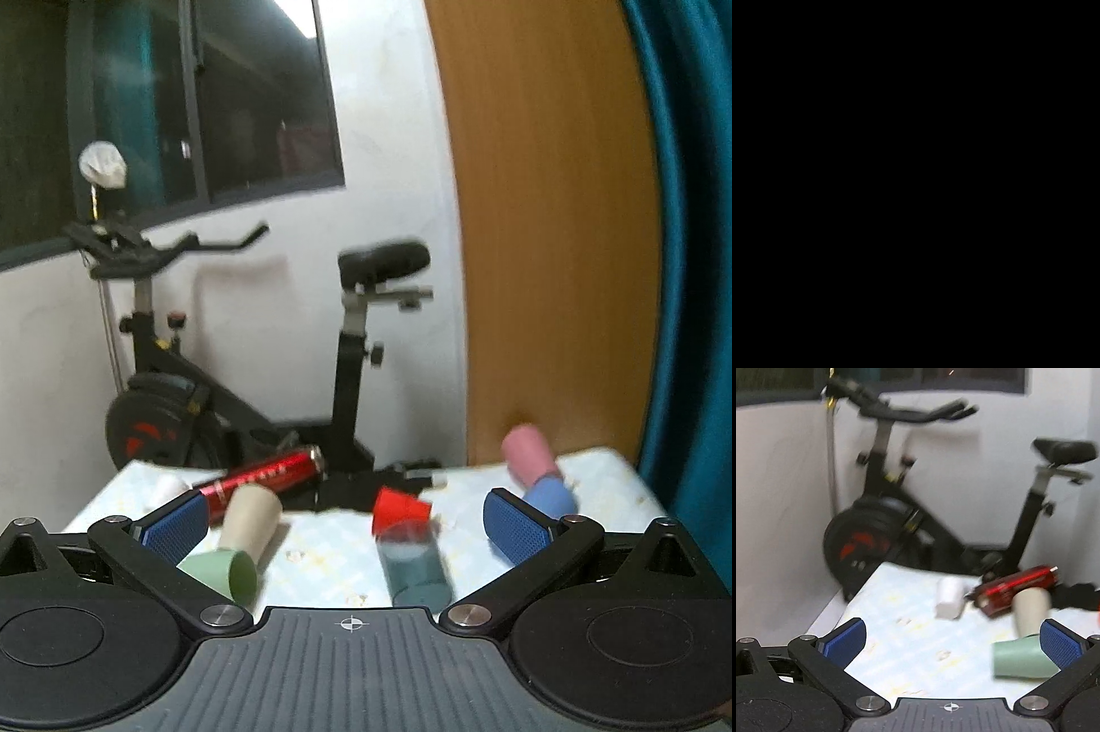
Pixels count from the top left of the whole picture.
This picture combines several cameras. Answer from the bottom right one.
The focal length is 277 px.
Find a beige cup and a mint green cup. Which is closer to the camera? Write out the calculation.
Beige cup: pixel (1030, 607), depth ≈ 47.0 cm
Mint green cup: pixel (1018, 657), depth ≈ 38.5 cm
Depths: 38.5 < 47.0
Answer: mint green cup
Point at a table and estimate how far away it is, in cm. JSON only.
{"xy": [890, 602], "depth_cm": 60.5}
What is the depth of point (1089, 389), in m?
0.843
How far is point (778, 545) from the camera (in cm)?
87.2
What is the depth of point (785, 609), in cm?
93.0
